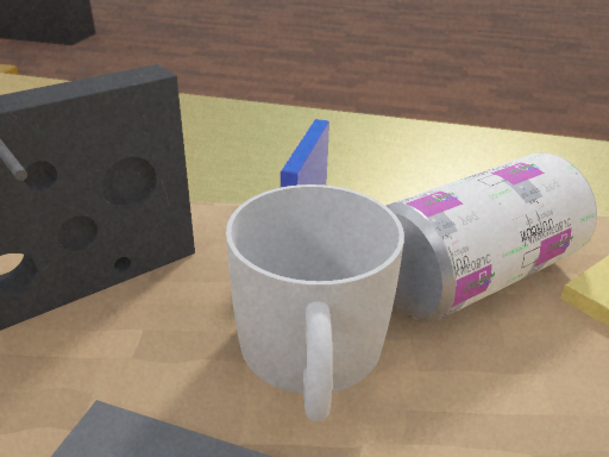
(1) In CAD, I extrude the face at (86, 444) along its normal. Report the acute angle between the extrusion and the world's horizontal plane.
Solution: Around 90°
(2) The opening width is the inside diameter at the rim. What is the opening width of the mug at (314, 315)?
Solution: Around 7.7 cm
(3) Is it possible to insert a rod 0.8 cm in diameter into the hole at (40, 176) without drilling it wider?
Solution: Yes
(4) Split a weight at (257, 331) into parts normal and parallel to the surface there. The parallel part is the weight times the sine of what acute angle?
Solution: Around 87°
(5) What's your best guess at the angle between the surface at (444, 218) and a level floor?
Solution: Around 19°
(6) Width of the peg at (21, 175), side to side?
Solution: Around 0.5 cm
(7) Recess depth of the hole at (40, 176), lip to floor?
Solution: Around 0.6 cm
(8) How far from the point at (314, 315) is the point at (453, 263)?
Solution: Around 8.6 cm
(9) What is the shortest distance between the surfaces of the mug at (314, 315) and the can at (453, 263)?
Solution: Around 1.1 cm
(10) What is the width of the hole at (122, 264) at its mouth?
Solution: Around 1.0 cm
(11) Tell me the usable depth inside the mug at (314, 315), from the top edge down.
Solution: Around 6.1 cm
